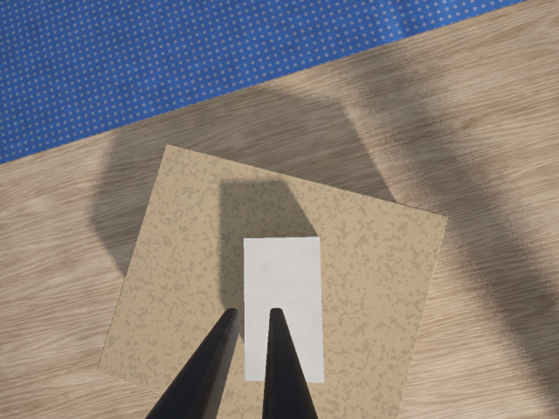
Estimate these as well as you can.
Measured from the fingertips, the block at 288,289 is 2 inches away.
Measured from the fingertips, the box at 209,280 is 4 inches away.
Measured from the fingertips, the spot at 94,175 is 11 inches away.
Measured from the fingertips, the spot at 419,279 is 5 inches away.
Measured from the fingertips, the spot at 127,254 is 9 inches away.
